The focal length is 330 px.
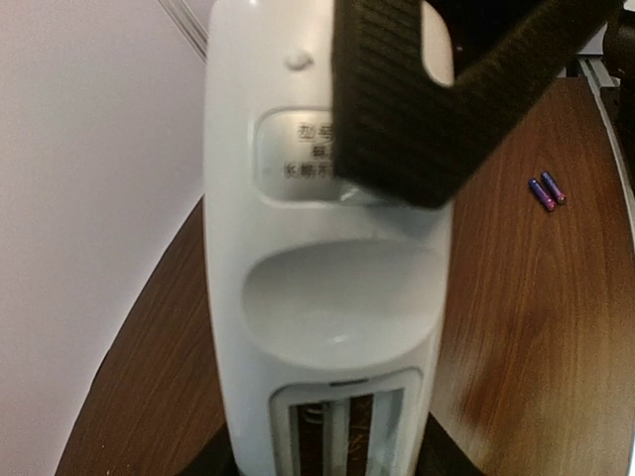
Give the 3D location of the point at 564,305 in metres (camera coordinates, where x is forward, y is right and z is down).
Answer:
(0.223, 0.195, 0.047)

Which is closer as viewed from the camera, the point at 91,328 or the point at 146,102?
the point at 91,328

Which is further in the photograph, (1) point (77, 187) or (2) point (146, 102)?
(2) point (146, 102)

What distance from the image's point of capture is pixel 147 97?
1.897ft

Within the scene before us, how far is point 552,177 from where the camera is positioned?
298 millimetres

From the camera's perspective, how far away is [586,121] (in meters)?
0.312

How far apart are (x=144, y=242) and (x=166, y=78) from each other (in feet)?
1.178

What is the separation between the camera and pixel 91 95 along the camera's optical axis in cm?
48.3

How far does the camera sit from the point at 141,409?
376 millimetres

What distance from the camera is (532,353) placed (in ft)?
0.712

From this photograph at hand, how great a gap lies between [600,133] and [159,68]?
0.796 m

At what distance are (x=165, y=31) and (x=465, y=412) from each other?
0.856m

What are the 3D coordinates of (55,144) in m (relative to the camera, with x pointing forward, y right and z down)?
(0.440, -0.483, -0.185)

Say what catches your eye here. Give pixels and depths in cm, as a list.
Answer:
- printed label (297, 154): 4.2 cm

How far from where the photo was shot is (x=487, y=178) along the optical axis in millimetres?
340

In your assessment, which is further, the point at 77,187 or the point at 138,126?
the point at 138,126

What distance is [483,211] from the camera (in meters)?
0.318

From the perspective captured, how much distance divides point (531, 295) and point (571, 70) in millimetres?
451
